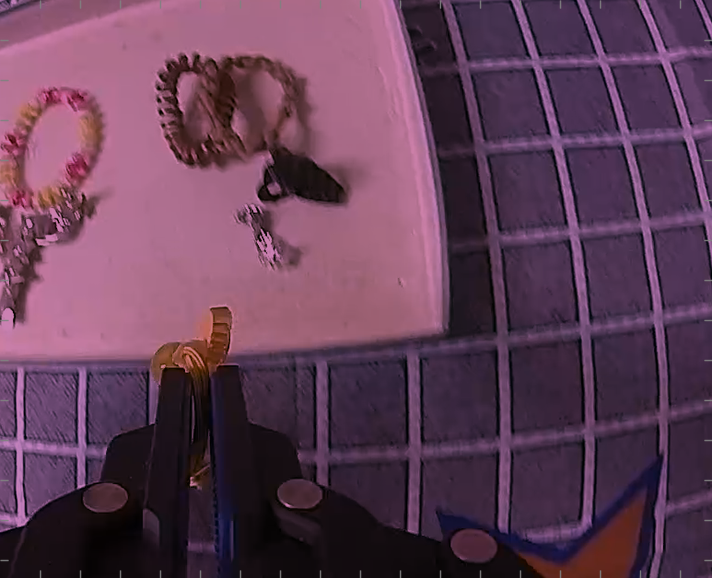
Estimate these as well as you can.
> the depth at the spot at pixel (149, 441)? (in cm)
9.4 centimetres.
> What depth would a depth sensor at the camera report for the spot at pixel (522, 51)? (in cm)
25.7 centimetres.
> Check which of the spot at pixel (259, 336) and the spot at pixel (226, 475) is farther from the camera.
The spot at pixel (259, 336).
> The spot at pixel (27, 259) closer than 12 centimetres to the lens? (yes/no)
No.
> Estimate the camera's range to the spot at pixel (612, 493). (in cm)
22.1 centimetres.
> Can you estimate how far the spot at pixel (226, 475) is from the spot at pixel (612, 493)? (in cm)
20.1 centimetres.
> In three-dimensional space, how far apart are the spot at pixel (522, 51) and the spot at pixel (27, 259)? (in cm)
27.4 centimetres.
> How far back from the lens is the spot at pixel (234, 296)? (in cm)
24.6 centimetres.
